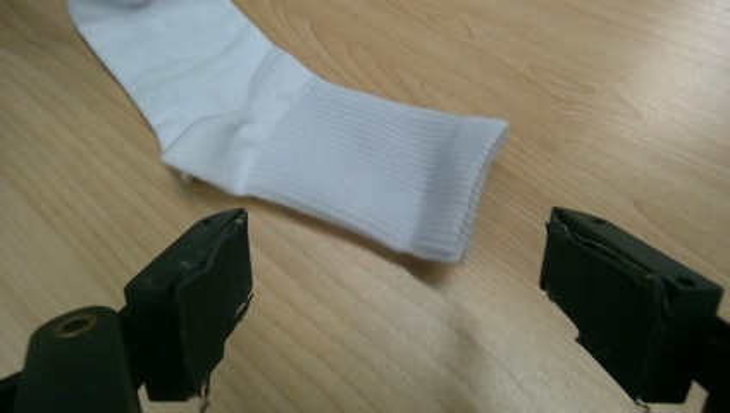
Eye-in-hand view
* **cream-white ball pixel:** no cream-white ball visible
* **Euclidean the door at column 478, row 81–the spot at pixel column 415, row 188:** door not found
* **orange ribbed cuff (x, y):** no orange ribbed cuff visible
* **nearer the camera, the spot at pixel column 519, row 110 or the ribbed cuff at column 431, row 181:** the ribbed cuff at column 431, row 181
